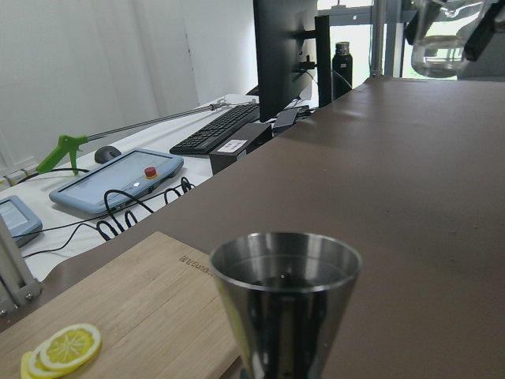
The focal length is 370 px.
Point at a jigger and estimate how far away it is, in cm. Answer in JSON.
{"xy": [286, 304], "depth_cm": 9.8}
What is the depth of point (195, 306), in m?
0.398
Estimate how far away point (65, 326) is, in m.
0.386
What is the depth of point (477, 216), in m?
0.521
